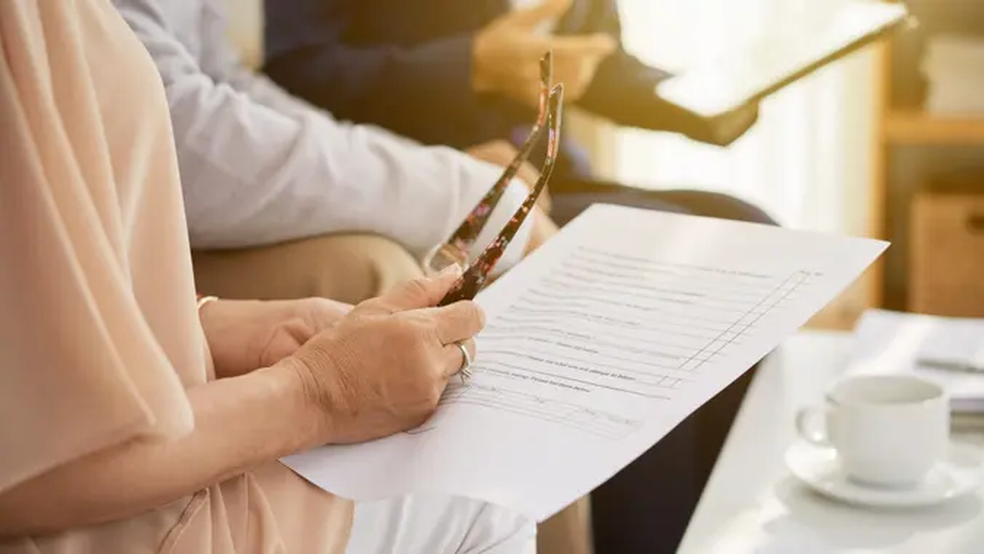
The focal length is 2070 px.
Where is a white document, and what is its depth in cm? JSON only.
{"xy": [599, 354], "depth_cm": 99.9}
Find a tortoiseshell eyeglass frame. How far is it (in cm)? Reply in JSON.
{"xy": [494, 193], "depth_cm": 108.0}
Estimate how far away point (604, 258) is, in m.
1.09
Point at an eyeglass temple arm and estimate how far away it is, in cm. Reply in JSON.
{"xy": [516, 222], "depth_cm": 100.9}
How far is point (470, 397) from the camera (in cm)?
98.9
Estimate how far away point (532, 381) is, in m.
0.99
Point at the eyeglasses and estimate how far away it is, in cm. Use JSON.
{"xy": [494, 196], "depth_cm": 108.0}
